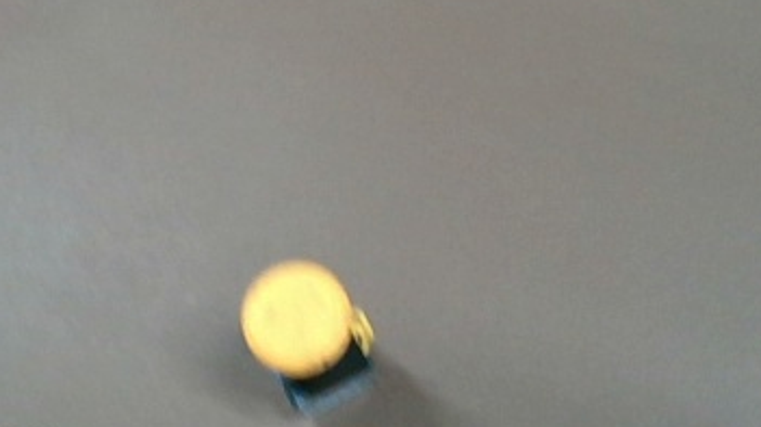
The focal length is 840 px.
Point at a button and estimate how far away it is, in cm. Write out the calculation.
Location: (300, 324)
Edges: (265, 366), (352, 300)
Size in pixels = sqrt((352 - 265)**2 + (366 - 300)**2) = 109 px
True size ~ 3.7 cm
Distance from the camera = focal length * true size / size in pixels = 840 * 3.7 / 109 = 28.5 cm
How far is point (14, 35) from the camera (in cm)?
47.6
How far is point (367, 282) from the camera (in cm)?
37.0
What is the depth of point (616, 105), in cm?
38.2
